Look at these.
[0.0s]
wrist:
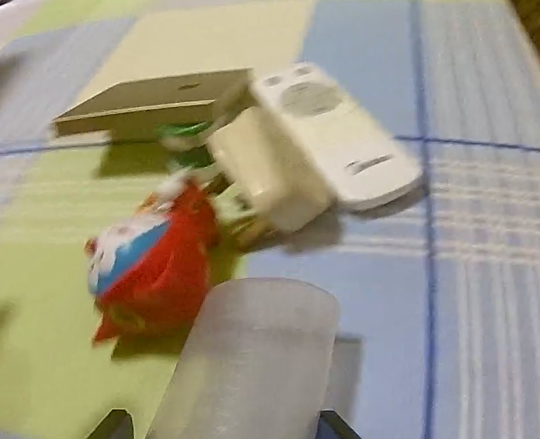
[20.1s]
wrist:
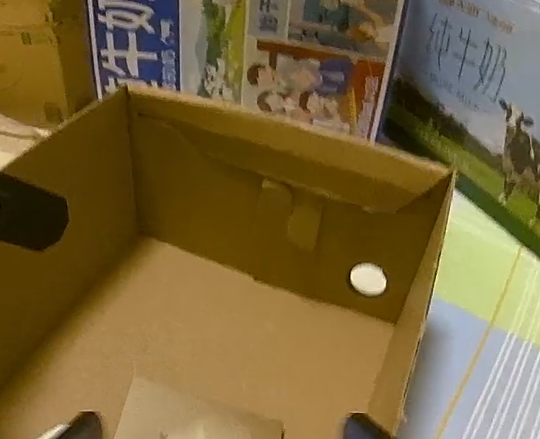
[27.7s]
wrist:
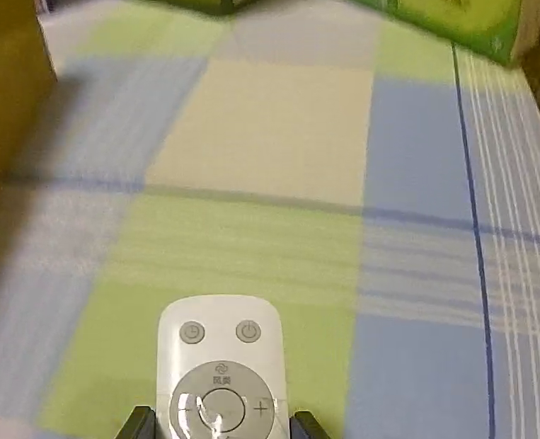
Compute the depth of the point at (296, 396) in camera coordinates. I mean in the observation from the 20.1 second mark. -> ~30.1 cm
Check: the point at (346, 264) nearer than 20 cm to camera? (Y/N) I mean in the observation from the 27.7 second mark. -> N
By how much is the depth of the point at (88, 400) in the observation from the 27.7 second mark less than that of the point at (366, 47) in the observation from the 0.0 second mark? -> 8.7 cm
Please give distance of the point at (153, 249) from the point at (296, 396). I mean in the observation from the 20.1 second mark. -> ~15.7 cm
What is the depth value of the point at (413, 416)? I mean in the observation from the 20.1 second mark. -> ~29.8 cm
